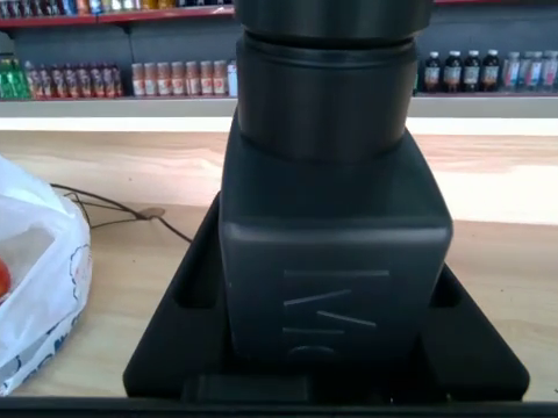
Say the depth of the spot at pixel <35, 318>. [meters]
0.35 meters or so.
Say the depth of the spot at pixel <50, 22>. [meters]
1.66 meters or so.
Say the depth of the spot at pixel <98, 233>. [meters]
0.55 meters or so.
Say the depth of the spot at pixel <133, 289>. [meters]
0.44 meters or so.
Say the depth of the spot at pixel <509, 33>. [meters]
1.66 meters or so.
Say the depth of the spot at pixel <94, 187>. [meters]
0.63 meters or so.
